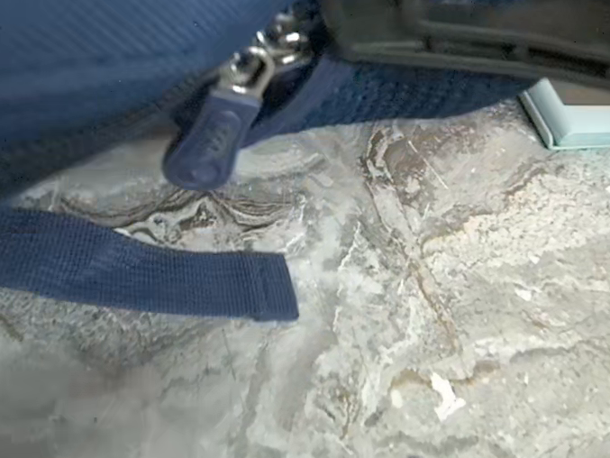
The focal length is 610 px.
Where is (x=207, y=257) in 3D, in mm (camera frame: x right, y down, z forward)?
(-32, 8, 202)

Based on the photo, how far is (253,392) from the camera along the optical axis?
0.190 metres

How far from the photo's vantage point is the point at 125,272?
0.188 meters

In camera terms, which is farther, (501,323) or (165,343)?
(501,323)

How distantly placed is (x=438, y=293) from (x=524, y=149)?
0.101 meters

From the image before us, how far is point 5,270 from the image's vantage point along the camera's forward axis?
0.175 m

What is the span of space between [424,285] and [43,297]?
0.430 feet

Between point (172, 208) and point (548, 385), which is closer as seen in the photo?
point (172, 208)

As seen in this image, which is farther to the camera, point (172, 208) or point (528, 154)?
point (528, 154)

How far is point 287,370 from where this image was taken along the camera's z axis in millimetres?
197

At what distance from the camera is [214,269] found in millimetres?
201

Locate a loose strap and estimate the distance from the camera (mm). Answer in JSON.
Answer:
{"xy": [119, 266], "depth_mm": 187}

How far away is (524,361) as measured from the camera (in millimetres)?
231

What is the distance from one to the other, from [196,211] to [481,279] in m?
0.114

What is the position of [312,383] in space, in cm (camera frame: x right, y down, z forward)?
(0.2, 4.4, 19.8)

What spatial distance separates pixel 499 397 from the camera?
8.66 inches

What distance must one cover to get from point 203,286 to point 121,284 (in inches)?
0.99

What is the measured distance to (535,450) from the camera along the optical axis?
215mm
